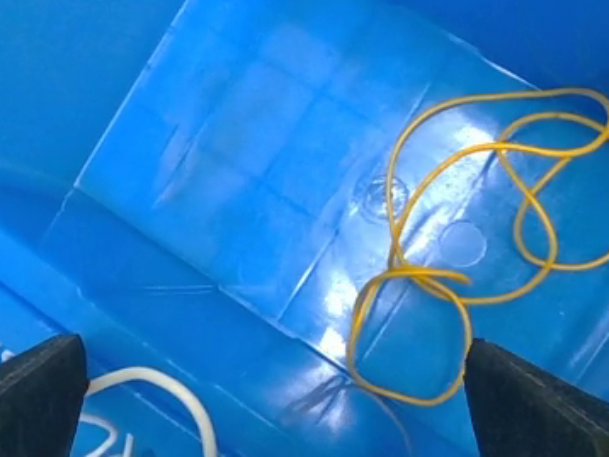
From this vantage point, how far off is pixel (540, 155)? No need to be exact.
24 centimetres
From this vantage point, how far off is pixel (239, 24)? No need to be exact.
27 centimetres
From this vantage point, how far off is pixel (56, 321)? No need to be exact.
15 centimetres
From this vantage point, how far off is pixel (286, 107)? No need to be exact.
26 centimetres
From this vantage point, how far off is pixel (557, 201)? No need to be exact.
24 centimetres
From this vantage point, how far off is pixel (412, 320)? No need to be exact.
24 centimetres
